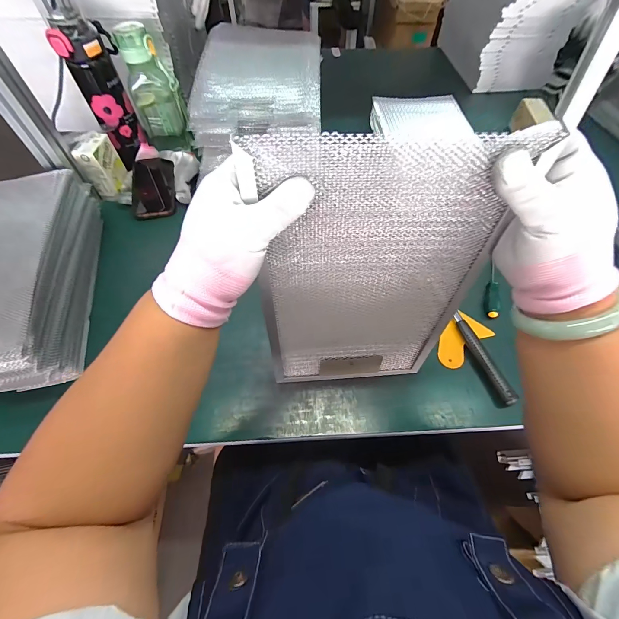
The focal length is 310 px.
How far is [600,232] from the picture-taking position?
7.98 inches

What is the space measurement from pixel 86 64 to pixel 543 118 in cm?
91.7

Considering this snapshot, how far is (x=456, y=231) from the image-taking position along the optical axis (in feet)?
0.852

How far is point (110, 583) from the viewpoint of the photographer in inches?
8.38

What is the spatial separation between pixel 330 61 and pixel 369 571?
125.5cm

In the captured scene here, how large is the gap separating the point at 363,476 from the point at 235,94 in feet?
2.002

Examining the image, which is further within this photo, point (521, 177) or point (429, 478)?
point (429, 478)

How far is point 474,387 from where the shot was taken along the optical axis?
1.457 ft

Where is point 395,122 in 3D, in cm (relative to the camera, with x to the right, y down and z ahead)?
(20.0, -43.5, 71.7)

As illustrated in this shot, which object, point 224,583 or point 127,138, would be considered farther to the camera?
point 127,138

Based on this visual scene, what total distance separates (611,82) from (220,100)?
982 mm

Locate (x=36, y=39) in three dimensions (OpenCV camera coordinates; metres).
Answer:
(-0.528, -0.522, 0.598)

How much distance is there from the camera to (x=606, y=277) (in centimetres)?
21.2

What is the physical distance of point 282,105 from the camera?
49.4cm

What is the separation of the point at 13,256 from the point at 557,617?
660 millimetres

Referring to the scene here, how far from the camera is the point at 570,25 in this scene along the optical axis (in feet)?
2.446

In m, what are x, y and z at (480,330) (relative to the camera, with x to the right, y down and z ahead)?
(0.260, 0.031, 0.469)

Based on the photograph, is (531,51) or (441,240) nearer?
(441,240)

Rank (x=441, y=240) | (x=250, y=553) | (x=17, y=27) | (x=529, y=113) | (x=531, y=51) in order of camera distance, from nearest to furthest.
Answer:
1. (x=250, y=553)
2. (x=441, y=240)
3. (x=17, y=27)
4. (x=529, y=113)
5. (x=531, y=51)

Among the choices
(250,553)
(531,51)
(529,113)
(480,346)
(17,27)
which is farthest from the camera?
(531,51)

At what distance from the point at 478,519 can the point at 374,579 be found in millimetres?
302

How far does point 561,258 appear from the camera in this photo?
0.202m

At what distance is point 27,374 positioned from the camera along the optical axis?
1.271 ft
